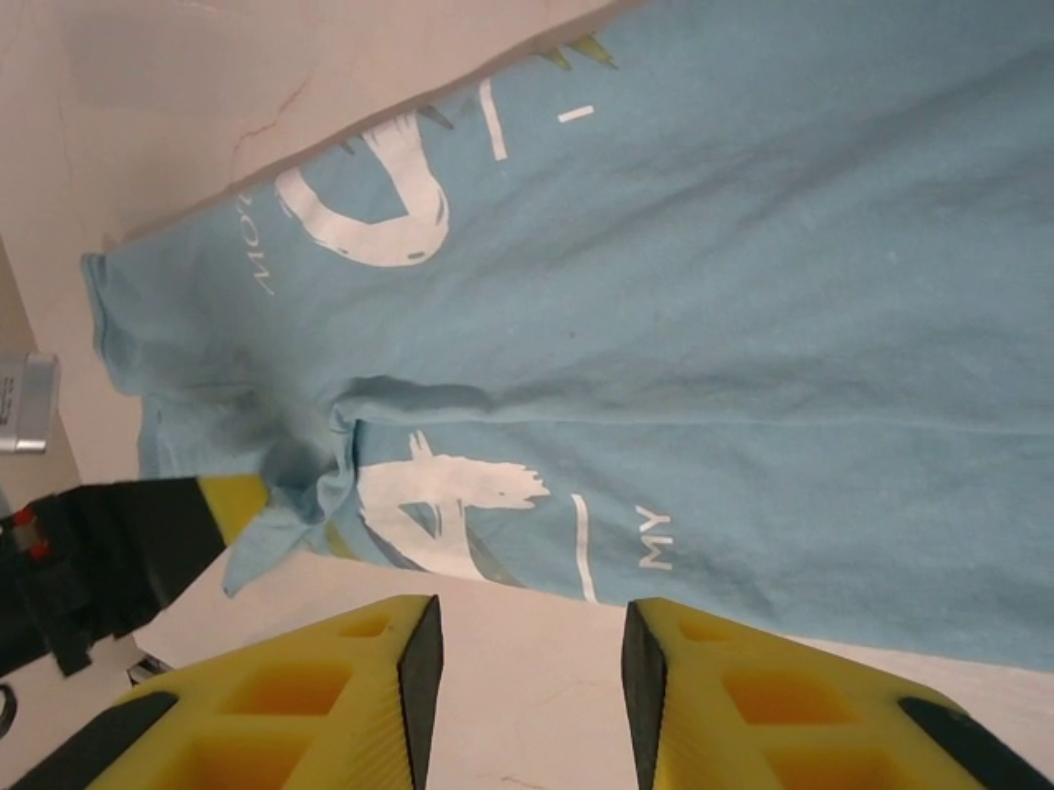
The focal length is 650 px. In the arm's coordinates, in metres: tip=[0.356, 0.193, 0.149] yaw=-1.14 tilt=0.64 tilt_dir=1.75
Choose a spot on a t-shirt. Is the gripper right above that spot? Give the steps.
T-shirt: pixel (741, 329)
Going straight down, the gripper lands at: (787, 399)
Offset right in the image ≈ -0.015 m
Offset up in the image ≈ 0.019 m
Image right, in the arm's axes = (cos(yaw), sin(yaw)) = (cos(-1.14), sin(-1.14)) = (0.418, -0.909)
Image up, in the arm's axes = (-sin(yaw), cos(yaw)) = (0.909, 0.418)
Move = offset right × image right + offset up × image up = -0.015 × (0.418, -0.909) + 0.019 × (0.909, 0.418) = (0.011, 0.022) m
New position = tip + move = (0.356, 0.193) + (0.011, 0.022) = (0.367, 0.215) m
Distance to move = √(0.011² + 0.022²) = 0.025 m
Lined up (within 0.02 m)? 0.025 ≥ 0.02, so no
